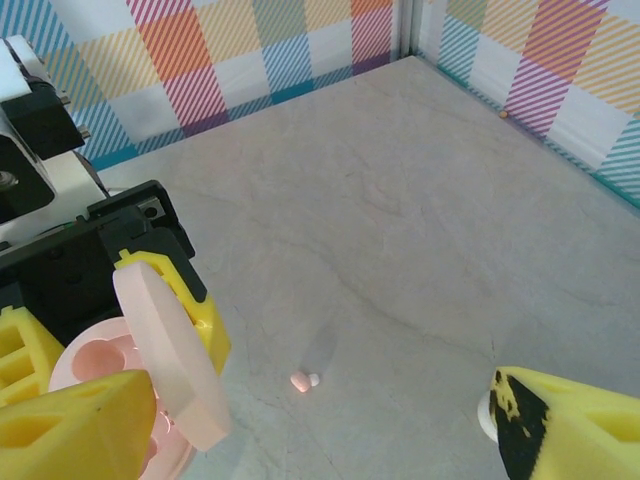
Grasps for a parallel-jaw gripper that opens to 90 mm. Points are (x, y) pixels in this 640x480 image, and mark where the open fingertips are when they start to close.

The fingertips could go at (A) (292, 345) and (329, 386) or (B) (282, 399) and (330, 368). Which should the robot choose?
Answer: B

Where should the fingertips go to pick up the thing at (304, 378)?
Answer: [[282, 390], [326, 371]]

